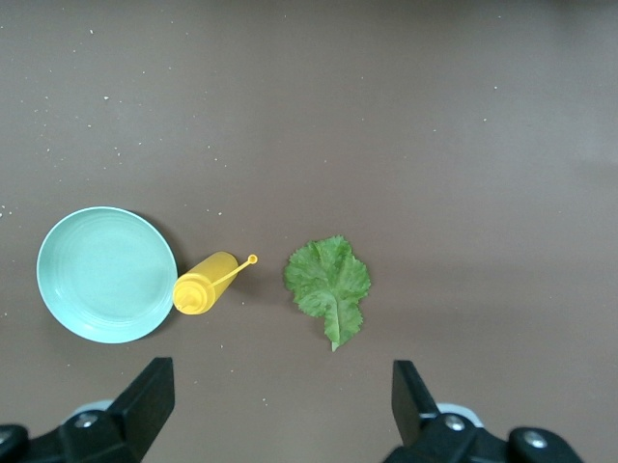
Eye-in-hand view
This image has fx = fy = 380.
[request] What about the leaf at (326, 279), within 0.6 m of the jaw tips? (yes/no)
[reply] yes
